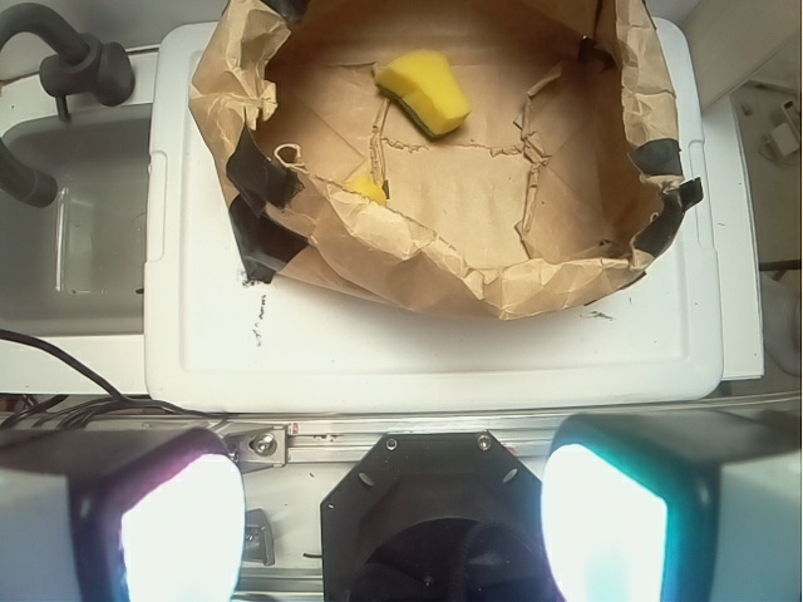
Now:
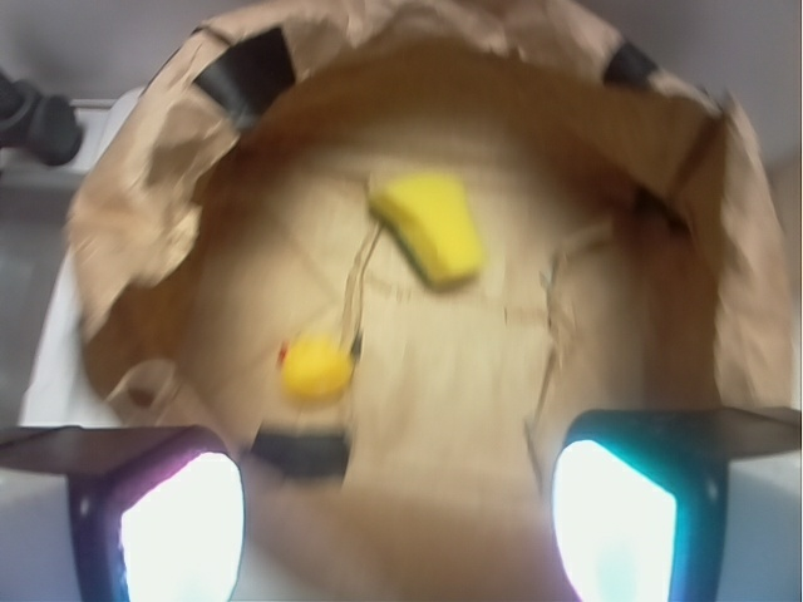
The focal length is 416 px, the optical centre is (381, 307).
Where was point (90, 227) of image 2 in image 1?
[208, 99]
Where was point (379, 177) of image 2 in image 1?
[381, 63]
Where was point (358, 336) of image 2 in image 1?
[385, 180]
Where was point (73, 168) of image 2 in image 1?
[133, 103]
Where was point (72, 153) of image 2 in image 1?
[130, 90]
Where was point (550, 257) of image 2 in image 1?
[519, 107]
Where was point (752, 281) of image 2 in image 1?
[639, 68]
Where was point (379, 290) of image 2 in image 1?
[395, 146]
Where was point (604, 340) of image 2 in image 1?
[567, 160]
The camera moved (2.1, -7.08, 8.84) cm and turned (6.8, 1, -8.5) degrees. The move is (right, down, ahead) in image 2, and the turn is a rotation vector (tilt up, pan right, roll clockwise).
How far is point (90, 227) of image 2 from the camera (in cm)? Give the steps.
Same point in image 1: (208, 99)
Lens distortion: too large to triangulate
Depth by eye ≈ 14.1 cm
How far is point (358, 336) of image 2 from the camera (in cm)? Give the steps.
Same point in image 1: (385, 180)
Lens distortion: small
With the camera's turn undone = (385, 180) rotated by (-6.8, -1, 8.5) degrees = (392, 234)
Parallax in y = 234 - 336 = -102 px
Pixels from centre = 234 - 307 = -73 px
Depth = (focal length · move down - pixels from centre · move ahead) / parallax = (416 · (-7.08) - (-73) · 8.84) / (-102) = (-2945.28 - (-645.32)) / (-102) = -2299.96 / (-102) = 22.5 cm
